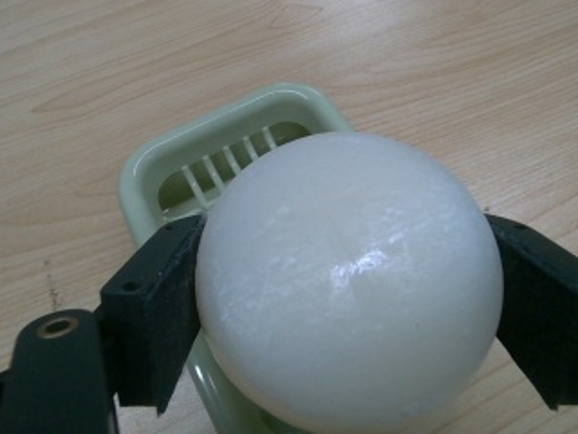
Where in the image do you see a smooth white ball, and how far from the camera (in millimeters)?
(347,279), 67 millimeters

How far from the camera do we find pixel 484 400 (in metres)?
0.13

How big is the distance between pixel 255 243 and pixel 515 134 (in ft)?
0.51

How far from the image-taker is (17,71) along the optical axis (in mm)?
203

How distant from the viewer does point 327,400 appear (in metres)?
0.07

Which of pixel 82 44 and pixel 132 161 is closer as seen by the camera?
pixel 132 161

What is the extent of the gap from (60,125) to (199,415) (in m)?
0.15

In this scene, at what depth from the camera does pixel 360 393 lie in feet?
0.21

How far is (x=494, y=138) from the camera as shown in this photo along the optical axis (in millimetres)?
174

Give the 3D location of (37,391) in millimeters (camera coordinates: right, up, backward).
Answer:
(-33, -23, -52)

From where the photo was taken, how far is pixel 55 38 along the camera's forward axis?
0.692ft

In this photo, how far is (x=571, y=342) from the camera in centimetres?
6.6

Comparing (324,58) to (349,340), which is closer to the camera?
(349,340)

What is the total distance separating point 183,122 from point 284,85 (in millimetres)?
59

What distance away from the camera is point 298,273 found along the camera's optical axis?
0.225 feet

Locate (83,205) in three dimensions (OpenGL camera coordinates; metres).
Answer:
(-0.088, 0.005, -0.170)

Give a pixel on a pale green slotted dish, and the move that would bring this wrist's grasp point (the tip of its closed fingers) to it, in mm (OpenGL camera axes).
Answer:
(188, 170), offset (-51, 25, -37)

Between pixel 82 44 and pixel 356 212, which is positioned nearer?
pixel 356 212

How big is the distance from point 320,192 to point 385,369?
0.03 m
